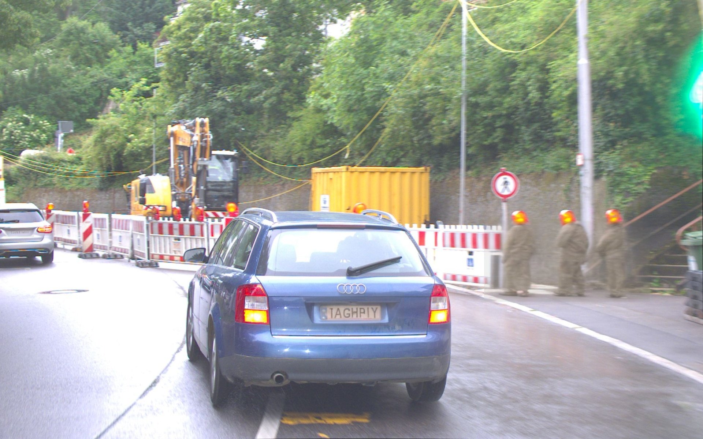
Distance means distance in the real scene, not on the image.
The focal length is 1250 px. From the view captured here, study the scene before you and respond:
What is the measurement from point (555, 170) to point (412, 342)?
17.3 m

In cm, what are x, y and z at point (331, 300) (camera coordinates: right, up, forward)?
(-11, -54, 801)

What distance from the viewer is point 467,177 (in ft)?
99.6

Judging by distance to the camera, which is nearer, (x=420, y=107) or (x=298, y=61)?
(x=420, y=107)

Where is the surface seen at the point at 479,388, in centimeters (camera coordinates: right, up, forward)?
(106, -140, 1020)

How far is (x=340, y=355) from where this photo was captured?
7.99 m

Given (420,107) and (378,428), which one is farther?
(420,107)

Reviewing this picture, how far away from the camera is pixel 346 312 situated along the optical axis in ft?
26.3

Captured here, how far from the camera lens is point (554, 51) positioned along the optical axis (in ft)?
79.8

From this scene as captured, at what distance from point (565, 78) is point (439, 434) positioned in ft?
53.5

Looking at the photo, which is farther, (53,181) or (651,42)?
(53,181)

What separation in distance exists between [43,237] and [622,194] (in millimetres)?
13827

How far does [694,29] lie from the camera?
2144 centimetres

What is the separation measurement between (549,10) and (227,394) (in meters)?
18.2

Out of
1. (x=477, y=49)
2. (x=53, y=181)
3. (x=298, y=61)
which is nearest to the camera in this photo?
(x=477, y=49)

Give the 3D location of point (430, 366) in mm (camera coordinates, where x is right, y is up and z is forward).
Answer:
(525, -968, 8096)

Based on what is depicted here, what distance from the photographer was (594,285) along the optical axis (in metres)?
19.6

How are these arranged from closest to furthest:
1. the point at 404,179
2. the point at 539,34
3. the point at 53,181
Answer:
the point at 539,34, the point at 404,179, the point at 53,181

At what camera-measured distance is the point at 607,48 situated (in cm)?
2212

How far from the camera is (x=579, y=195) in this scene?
77.5ft

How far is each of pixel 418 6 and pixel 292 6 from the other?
603cm

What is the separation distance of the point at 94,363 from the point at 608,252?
38.5ft

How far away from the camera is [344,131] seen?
40173 millimetres
